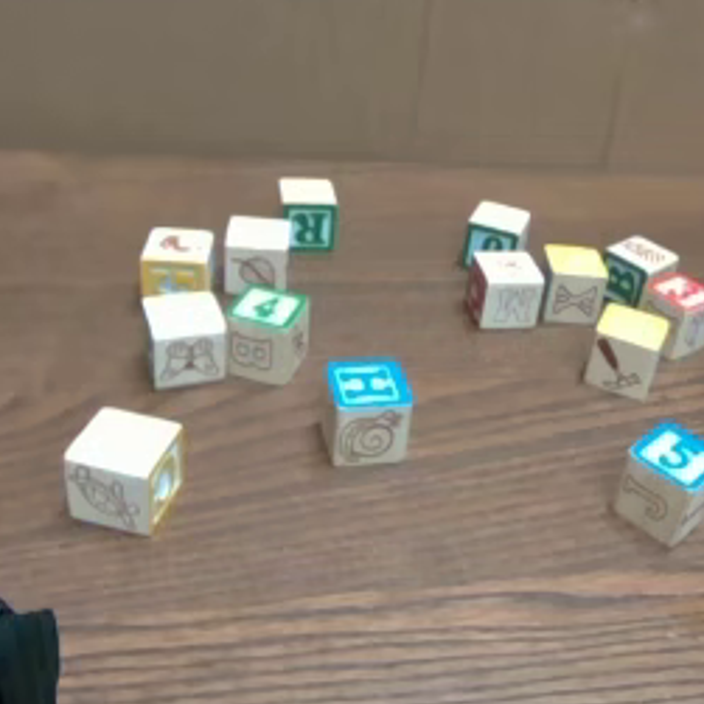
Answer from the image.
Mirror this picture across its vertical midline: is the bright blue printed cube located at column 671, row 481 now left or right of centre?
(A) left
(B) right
(A) left
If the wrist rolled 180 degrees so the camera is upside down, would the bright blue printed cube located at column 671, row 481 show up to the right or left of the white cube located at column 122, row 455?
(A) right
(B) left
(B) left
